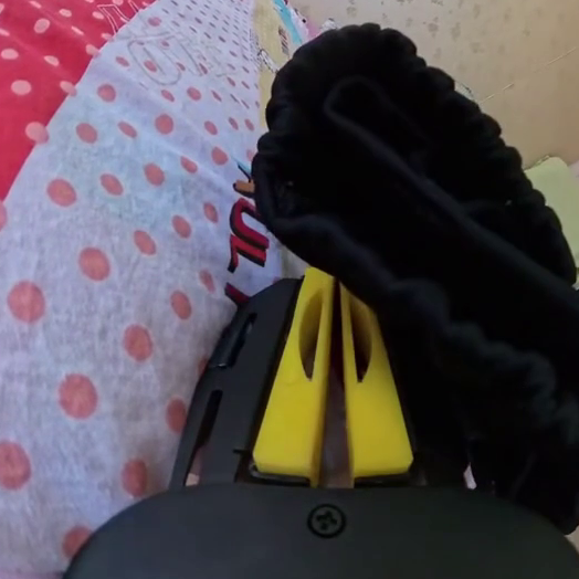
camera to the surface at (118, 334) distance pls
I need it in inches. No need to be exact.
About 3 in

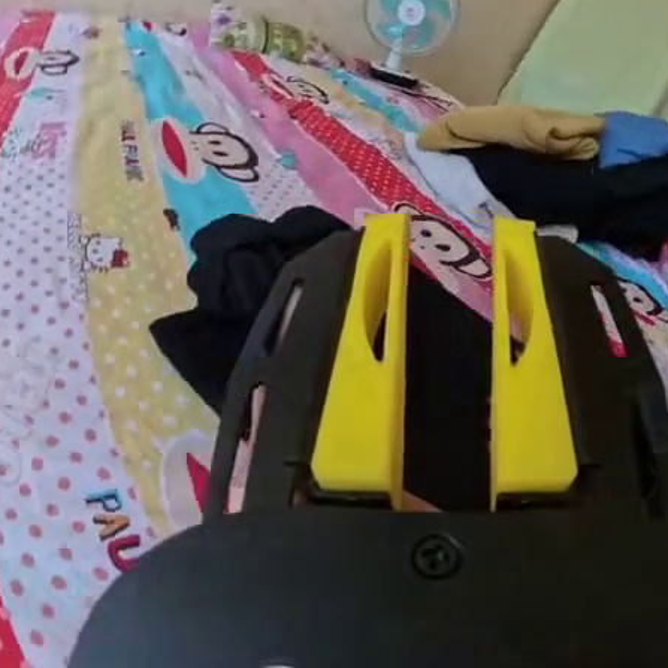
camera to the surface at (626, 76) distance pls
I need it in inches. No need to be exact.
About 67 in

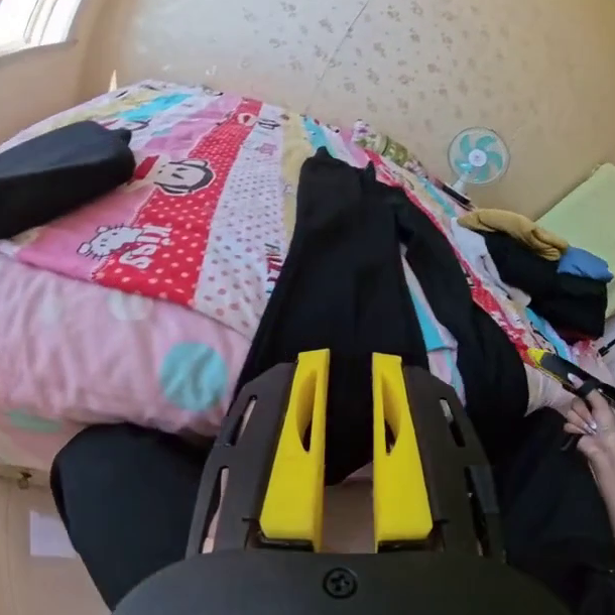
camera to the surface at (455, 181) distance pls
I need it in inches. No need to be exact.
About 70 in

